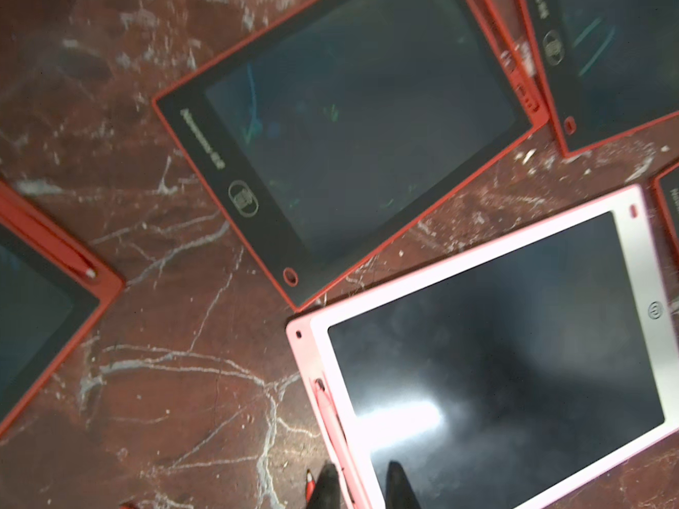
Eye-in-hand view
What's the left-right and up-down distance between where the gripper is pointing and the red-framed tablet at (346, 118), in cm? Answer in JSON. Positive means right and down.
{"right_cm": -0.9, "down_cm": -7.6}

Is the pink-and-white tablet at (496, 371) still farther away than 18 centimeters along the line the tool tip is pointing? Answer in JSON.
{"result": false}

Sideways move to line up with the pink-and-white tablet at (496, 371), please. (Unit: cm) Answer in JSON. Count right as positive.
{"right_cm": 9.7}

